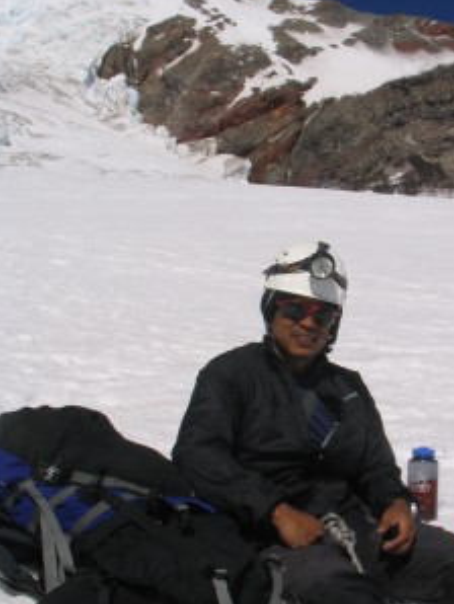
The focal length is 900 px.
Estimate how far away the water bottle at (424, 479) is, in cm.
386.3
